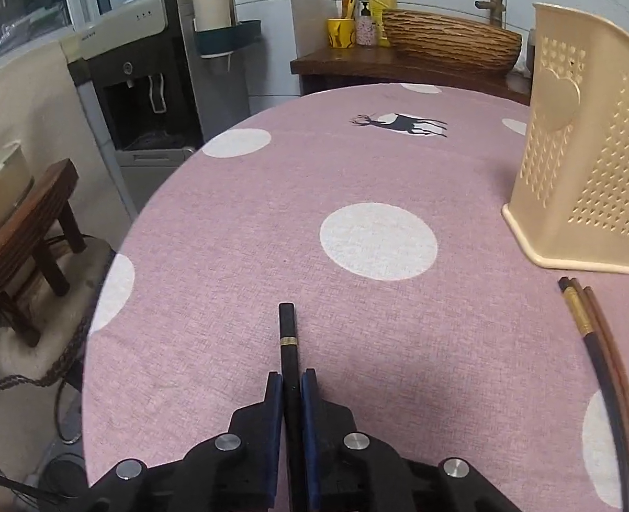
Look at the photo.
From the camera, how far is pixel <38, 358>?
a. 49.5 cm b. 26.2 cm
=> b
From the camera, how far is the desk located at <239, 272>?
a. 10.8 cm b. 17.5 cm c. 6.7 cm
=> b
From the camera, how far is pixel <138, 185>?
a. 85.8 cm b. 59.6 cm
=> a
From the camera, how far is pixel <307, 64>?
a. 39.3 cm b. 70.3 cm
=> b
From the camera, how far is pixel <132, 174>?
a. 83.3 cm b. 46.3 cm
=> a
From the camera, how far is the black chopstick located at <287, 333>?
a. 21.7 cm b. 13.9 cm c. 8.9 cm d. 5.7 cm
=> b
